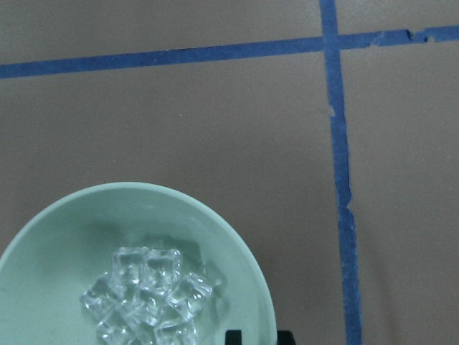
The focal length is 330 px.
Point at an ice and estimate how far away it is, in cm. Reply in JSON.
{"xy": [161, 267], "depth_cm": 19.6}
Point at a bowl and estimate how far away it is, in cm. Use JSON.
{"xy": [58, 255], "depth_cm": 18.3}
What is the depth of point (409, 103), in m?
0.203
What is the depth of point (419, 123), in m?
0.201
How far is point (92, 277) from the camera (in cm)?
19.6
